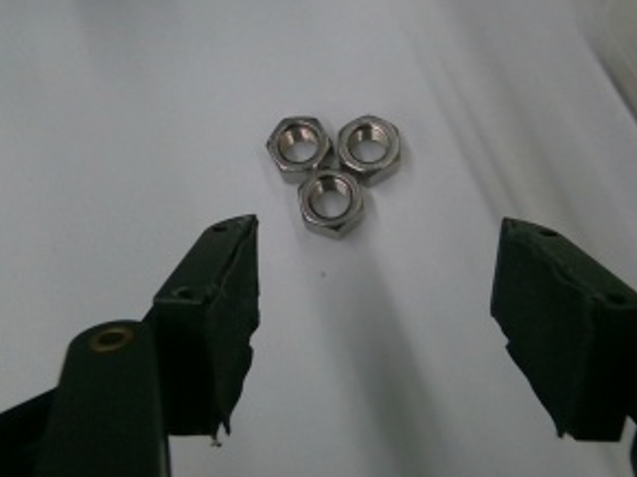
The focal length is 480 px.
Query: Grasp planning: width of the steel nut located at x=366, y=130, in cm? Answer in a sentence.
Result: I'd put it at 2.1 cm.
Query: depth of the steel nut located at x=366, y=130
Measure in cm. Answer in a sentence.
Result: I'd say 16.9 cm.
